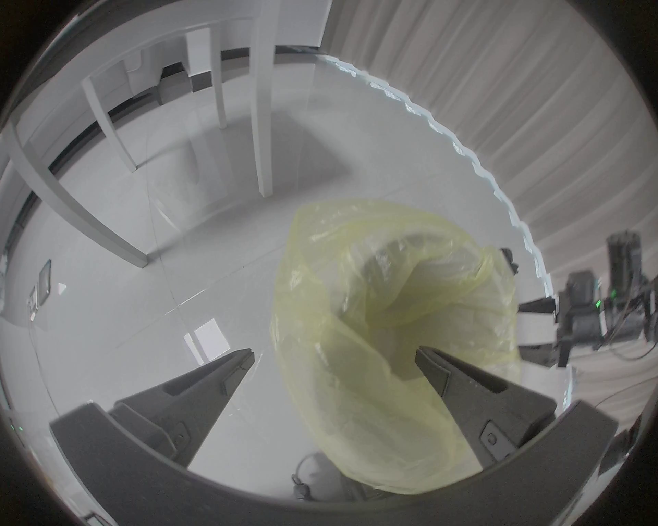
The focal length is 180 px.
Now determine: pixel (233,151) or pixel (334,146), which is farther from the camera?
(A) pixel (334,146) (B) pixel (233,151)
A
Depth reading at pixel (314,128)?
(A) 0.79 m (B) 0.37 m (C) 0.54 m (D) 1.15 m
C
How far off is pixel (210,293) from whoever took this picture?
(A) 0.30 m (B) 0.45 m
A
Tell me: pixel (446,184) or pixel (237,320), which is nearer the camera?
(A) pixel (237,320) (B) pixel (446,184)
A
